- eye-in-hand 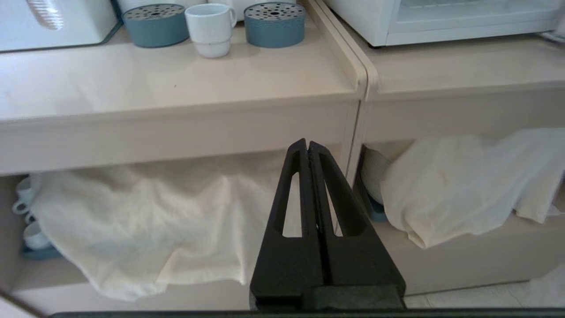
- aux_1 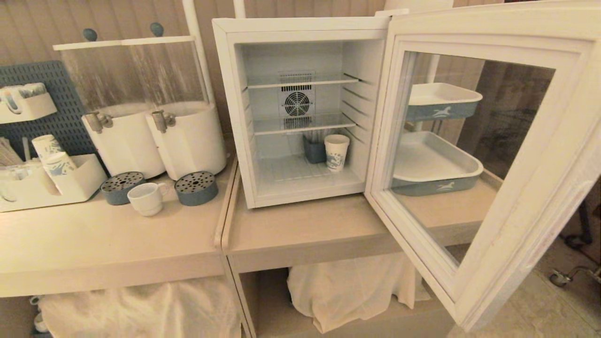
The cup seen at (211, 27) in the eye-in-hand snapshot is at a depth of 471 millimetres.
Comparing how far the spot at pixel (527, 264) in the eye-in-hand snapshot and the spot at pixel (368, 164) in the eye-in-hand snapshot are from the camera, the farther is the spot at pixel (527, 264) in the eye-in-hand snapshot.
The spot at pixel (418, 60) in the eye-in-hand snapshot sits 492 millimetres from the camera.
